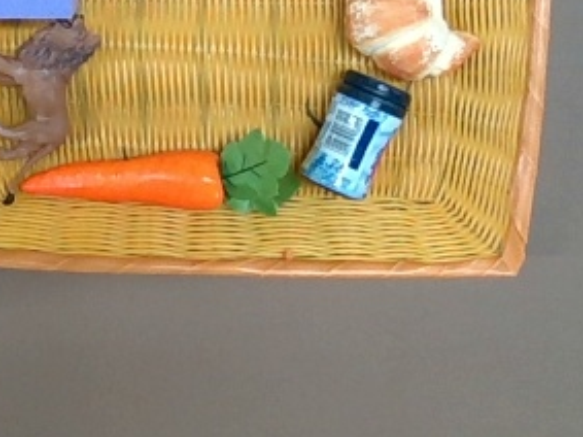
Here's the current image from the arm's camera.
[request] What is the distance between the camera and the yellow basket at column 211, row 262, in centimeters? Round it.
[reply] ~52 centimeters
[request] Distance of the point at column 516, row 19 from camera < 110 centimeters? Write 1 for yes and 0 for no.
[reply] 1
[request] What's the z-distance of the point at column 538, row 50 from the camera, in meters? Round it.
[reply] ~0.51 meters
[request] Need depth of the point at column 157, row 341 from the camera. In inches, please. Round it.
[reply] ~24 inches
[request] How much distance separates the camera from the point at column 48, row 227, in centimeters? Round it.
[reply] ~53 centimeters
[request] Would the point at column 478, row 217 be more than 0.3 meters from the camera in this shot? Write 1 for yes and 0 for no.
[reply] 1
